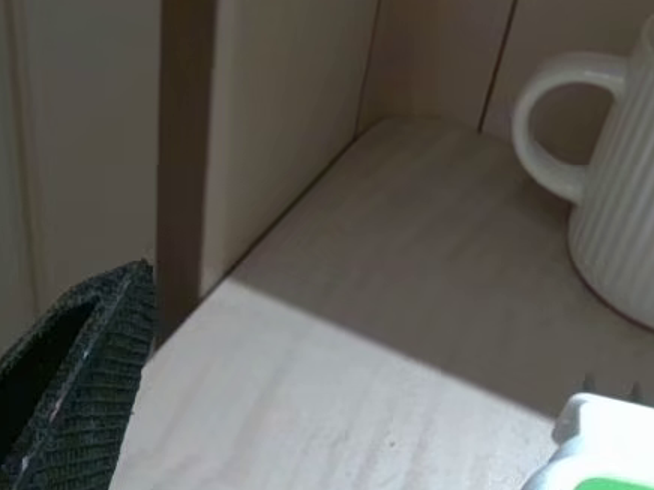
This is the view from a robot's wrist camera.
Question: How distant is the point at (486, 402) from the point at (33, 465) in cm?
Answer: 23.8 centimeters

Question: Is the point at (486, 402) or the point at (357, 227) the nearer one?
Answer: the point at (486, 402)

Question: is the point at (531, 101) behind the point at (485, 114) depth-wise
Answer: no

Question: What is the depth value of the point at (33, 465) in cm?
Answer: 9.2 centimeters

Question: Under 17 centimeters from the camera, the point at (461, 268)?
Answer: no

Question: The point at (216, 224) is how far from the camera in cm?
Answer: 32.2 centimeters

